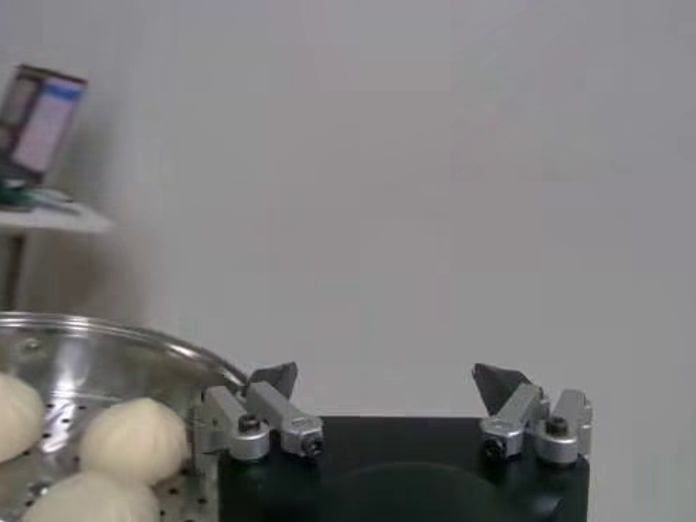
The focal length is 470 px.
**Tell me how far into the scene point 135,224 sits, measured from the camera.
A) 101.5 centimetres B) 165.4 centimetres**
A

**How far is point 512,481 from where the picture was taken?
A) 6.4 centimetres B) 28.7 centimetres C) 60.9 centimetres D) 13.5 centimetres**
D

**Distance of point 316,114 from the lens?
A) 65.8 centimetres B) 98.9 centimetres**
A

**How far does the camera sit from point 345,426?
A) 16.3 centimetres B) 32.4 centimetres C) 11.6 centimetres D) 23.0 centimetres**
A

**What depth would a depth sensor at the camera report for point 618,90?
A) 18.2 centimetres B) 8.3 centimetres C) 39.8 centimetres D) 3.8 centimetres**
C

